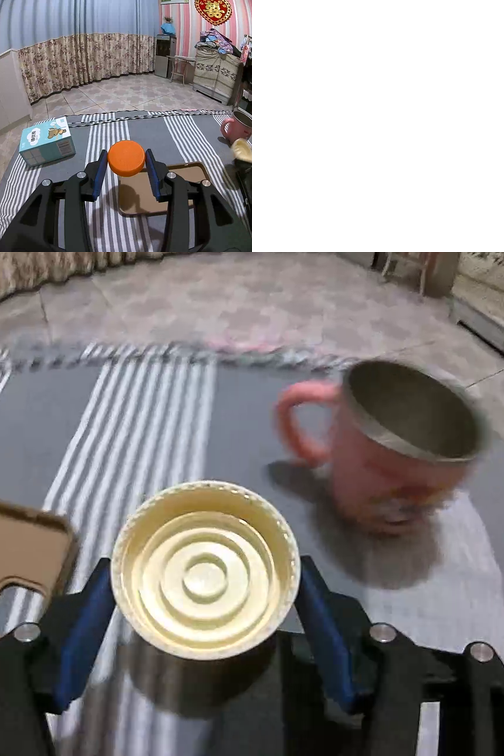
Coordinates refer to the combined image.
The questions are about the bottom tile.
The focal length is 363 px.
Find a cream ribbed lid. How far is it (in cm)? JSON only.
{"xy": [205, 599], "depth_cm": 10.5}
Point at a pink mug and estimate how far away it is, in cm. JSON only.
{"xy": [396, 464], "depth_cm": 13.2}
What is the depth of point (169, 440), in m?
0.226
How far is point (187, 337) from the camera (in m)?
1.285
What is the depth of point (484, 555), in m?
0.161
